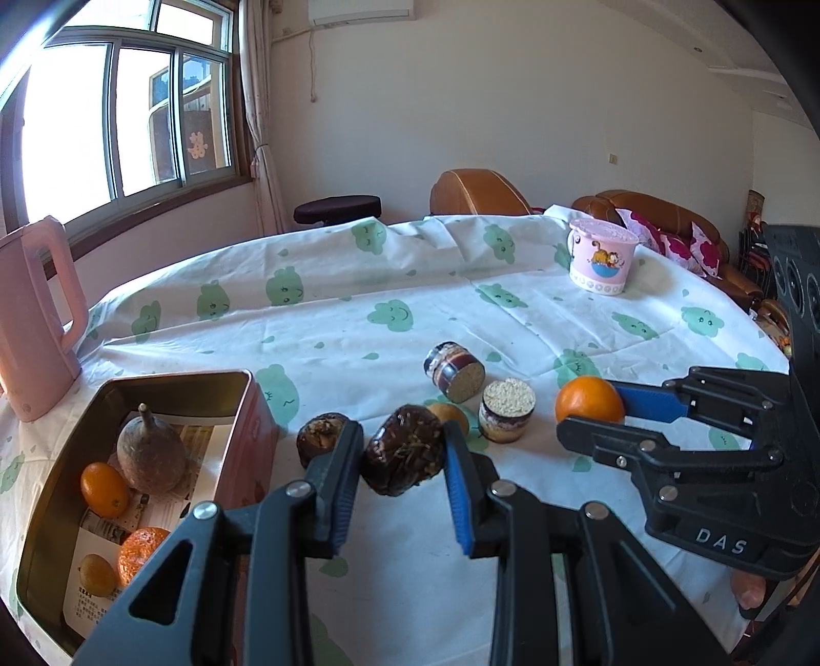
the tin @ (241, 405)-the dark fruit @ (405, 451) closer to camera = dark fruit
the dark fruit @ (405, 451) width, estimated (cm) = 3.5
